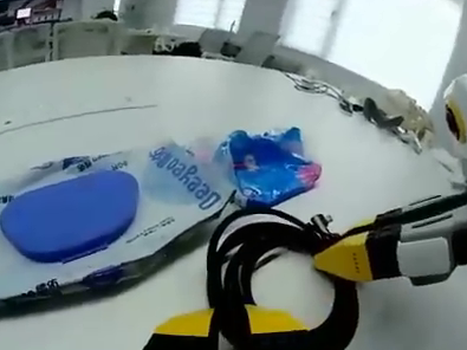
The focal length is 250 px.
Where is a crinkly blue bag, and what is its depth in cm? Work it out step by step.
Location: (271, 170)
Endpoints: (252, 135), (288, 197)
Size in the image = √((288 - 252)² + (197 - 135)²) = 72 px
True size ≈ 7.4 cm
Depth = focal length × true size / size in the image = 250 × 7.4 / 72 = 25.7 cm
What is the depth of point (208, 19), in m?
2.999
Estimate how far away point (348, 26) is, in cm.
165.6
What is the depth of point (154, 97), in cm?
39.8
